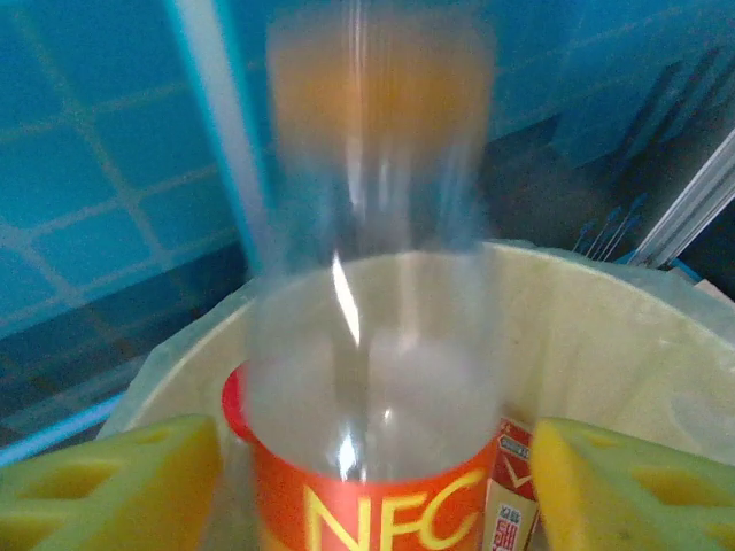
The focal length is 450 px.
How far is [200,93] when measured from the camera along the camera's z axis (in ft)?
0.484

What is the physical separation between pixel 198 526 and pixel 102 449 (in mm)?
25

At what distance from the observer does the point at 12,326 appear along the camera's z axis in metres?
0.175

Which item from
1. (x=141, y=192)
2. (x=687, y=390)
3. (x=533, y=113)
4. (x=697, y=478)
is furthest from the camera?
(x=533, y=113)

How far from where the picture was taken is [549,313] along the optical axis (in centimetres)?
21.8

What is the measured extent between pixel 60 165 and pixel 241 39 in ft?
0.231

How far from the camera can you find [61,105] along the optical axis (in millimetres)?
128

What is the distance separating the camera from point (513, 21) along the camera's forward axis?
0.191 m

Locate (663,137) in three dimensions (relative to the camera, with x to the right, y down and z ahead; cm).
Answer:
(24.6, -11.5, 36.8)

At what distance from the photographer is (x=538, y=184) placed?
0.316 metres

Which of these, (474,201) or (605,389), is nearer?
(605,389)

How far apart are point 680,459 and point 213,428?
84mm

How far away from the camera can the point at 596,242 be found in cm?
48.3

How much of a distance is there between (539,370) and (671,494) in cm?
18.7

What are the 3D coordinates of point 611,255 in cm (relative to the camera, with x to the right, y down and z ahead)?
(30.6, -2.4, 55.6)

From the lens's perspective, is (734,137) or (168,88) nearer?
(168,88)

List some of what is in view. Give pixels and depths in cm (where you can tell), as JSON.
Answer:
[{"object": "clear plastic bottle", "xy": [368, 344]}, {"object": "bin", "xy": [609, 321], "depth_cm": 20.2}]

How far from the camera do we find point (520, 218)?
0.341 m
